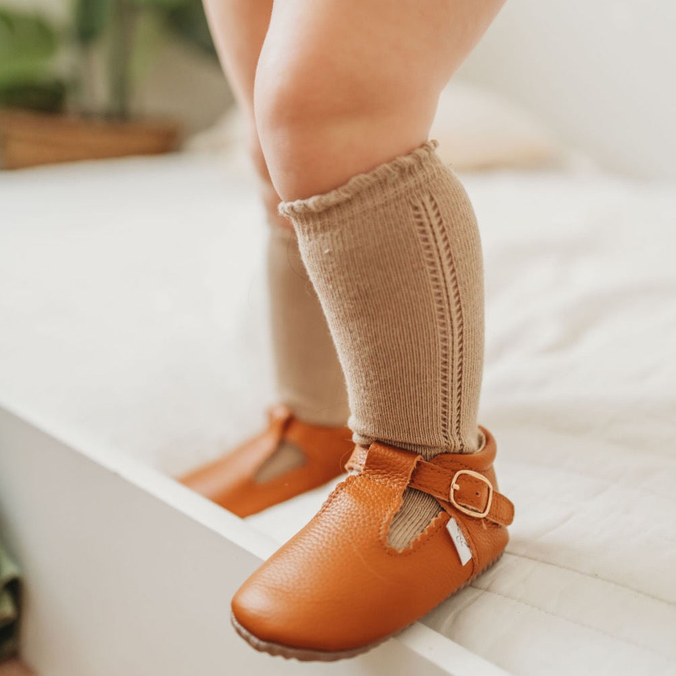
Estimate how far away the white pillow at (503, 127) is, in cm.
175.3
